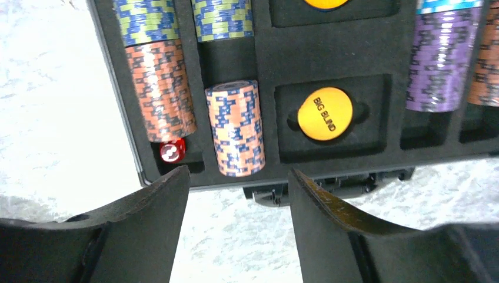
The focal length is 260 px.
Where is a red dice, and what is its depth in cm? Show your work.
Location: (172, 150)
Endpoints: (160, 155), (185, 148)
Size in pixels = sqrt((185 - 160)**2 + (155 - 148)**2) = 26 px
True size ~ 2.1 cm
Depth = focal length * true size / size in pixels = 260 * 2.1 / 26 = 21.0 cm
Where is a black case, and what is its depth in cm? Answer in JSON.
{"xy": [340, 48], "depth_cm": 18.3}
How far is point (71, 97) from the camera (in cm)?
24.0
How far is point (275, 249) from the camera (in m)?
0.32
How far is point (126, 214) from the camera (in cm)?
7.8
